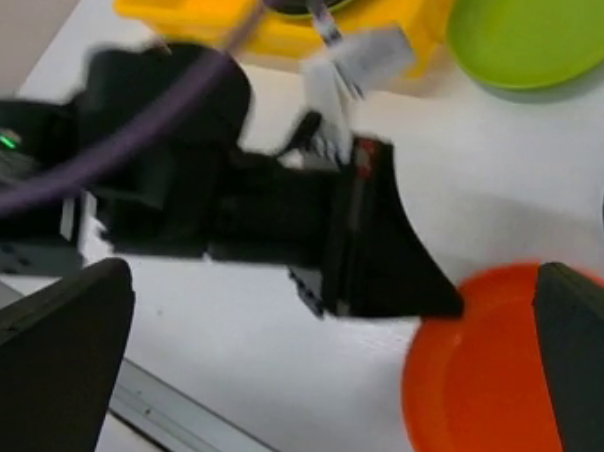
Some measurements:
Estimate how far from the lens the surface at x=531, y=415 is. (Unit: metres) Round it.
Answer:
0.41 m.
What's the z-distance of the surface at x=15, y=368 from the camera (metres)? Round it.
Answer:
0.10 m.
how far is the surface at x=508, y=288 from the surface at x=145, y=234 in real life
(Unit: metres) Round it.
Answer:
0.22 m.
